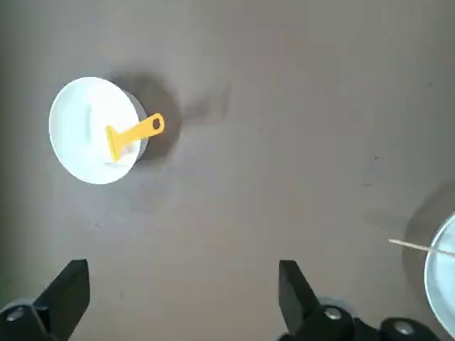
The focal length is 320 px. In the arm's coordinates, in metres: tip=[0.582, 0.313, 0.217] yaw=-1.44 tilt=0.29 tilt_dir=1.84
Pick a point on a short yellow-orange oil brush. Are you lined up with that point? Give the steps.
Short yellow-orange oil brush: at (132, 134)
Spot straight below the gripper: (251, 171)
Offset right in the picture ≈ -0.119 m
Offset up in the picture ≈ 0.043 m
Picture right, in the arm's axes = (cos(yaw), sin(yaw)) = (cos(-1.44), sin(-1.44)) = (0.130, -0.991)
Picture up, in the arm's axes = (-sin(yaw), cos(yaw)) = (0.991, 0.130)
Move = offset right × picture right + offset up × picture up = -0.119 × (0.130, -0.991) + 0.043 × (0.991, 0.130) = (0.027, 0.124) m
New position = tip + move = (0.582, 0.313) + (0.027, 0.124) = (0.609, 0.437) m
Length of the move = √(0.027² + 0.124²) = 0.127 m
Lined up (within 0.02 m)? 0.127 ≥ 0.02, so no
